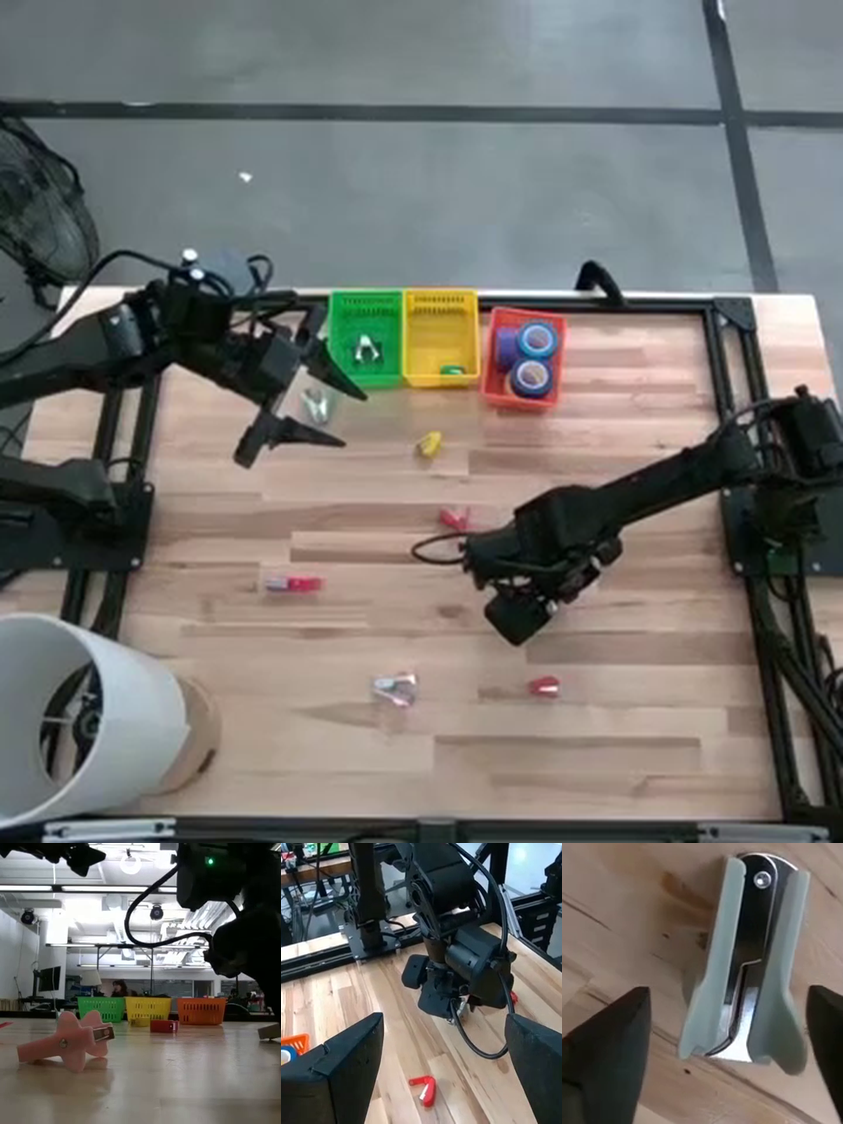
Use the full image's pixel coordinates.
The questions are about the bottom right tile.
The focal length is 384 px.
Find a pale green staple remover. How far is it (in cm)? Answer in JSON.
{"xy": [740, 960], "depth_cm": 9.4}
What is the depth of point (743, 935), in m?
0.09
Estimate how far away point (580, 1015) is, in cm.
13.5
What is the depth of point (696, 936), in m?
0.12
